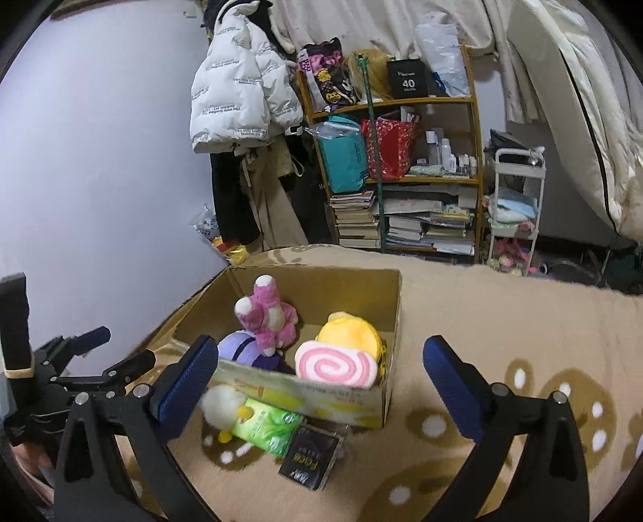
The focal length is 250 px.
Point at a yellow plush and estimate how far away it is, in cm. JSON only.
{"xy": [349, 328], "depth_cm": 28.6}
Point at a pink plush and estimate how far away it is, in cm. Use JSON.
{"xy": [268, 317], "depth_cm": 28.9}
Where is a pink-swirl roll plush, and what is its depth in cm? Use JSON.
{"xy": [334, 366], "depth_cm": 21.3}
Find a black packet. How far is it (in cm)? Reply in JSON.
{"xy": [308, 453], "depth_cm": 19.2}
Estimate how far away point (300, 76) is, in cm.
81.4
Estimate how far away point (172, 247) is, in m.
1.089
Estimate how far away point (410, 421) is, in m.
0.222
